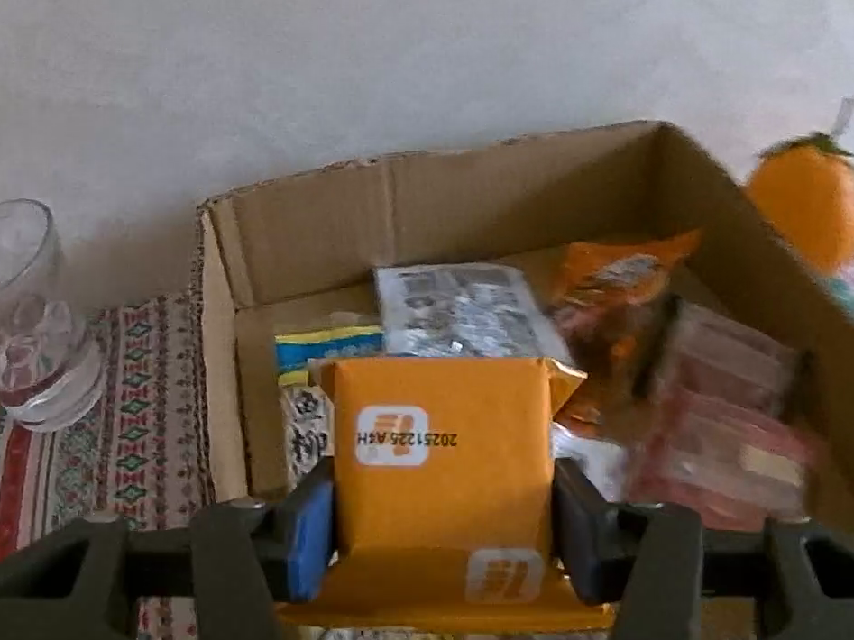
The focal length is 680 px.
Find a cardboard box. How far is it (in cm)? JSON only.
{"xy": [292, 251], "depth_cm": 32.6}
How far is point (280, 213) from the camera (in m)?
0.310
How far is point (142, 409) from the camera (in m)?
0.308
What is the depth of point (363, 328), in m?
0.296
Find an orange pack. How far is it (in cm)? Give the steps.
Location: (443, 446)
Opposite edges: (445, 631), (447, 357)
Apparent size = √((447 − 445)² + (631 − 357)²) = 274 px
Real size ≈ 5.8 cm
Distance from the camera = focal length × real size ÷ apparent size = 680 × 5.8 ÷ 274 = 14.4 cm
